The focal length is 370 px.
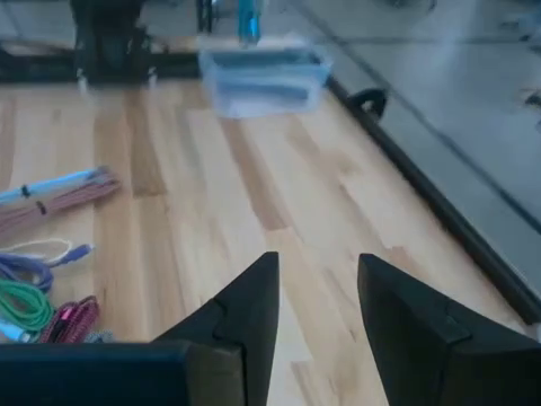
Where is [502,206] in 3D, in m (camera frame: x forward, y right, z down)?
(1.869, 1.218, 0.020)

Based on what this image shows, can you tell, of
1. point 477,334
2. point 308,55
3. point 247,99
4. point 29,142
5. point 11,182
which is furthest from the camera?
point 308,55

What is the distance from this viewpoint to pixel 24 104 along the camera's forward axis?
0.54 metres

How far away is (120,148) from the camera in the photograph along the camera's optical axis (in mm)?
493

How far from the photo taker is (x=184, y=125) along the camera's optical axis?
54.8 cm

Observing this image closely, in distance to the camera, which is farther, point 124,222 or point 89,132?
point 89,132

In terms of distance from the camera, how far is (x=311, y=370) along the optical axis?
0.31m

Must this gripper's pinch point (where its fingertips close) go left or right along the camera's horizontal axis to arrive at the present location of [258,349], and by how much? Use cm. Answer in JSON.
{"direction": "left", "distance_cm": 1.7}

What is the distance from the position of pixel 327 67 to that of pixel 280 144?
152 mm

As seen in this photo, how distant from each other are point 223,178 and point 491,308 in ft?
1.11

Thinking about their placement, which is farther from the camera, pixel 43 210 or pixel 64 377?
pixel 43 210

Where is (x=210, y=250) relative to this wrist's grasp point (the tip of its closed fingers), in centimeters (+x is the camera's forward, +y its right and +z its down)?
(28.0, -7.8, 3.1)

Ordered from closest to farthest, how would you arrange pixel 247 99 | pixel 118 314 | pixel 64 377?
pixel 64 377 → pixel 118 314 → pixel 247 99

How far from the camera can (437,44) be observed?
11.556 feet

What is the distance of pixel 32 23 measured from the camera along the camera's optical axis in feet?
2.56

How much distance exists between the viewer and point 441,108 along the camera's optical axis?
259.4cm

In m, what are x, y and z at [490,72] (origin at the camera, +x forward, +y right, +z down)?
(3.151, 1.950, -1.152)

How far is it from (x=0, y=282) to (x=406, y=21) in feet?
14.59

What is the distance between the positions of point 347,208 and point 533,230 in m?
1.79

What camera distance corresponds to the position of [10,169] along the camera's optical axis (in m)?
0.44

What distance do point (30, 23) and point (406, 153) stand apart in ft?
2.63

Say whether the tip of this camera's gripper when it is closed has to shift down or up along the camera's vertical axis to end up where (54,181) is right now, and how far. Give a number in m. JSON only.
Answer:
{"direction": "up", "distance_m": 0.043}

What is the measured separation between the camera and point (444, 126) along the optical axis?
2411mm

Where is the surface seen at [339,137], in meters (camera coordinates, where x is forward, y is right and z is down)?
(0.571, 0.109, -0.103)

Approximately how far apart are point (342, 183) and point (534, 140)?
2601 millimetres

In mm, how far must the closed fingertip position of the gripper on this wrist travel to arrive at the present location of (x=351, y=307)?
269

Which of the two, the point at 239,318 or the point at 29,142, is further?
the point at 29,142
